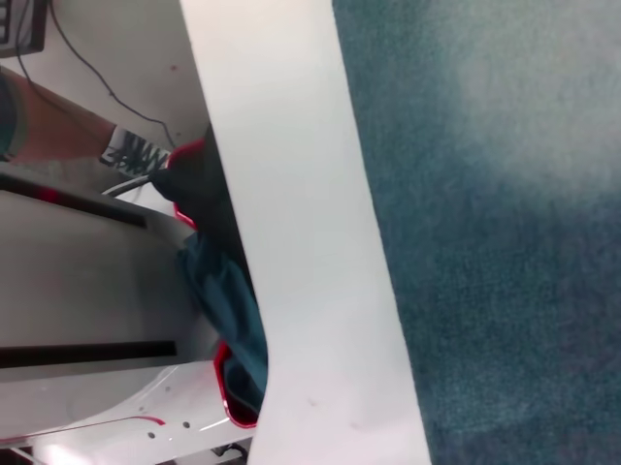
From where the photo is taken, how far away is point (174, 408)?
0.742 metres

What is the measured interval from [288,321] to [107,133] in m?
0.887

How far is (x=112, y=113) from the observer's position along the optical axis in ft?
2.706

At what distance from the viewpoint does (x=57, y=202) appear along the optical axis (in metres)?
0.562

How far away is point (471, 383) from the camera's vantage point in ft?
0.712

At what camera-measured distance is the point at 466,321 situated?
220 mm

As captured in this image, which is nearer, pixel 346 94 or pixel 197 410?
pixel 346 94

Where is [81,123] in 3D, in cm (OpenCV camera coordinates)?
(-38.3, -18.1, 96.6)

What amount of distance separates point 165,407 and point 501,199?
0.629 m

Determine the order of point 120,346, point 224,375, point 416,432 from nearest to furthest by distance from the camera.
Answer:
point 416,432 → point 120,346 → point 224,375

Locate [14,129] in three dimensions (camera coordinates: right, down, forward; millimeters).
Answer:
(-449, -155, 879)

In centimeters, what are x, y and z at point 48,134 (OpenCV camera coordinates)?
(-42.6, -15.9, 94.1)

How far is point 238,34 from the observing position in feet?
0.882

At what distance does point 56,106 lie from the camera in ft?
2.945

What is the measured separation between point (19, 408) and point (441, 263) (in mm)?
422

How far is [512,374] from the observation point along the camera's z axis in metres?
0.213

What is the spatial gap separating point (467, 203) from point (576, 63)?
0.065 meters

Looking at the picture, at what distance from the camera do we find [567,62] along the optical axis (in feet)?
0.725

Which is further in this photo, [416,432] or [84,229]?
[84,229]

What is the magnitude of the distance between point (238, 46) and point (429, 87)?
0.091 m

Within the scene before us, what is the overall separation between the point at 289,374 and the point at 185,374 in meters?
0.517

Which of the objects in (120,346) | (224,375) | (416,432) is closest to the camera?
(416,432)

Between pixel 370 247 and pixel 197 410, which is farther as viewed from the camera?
pixel 197 410
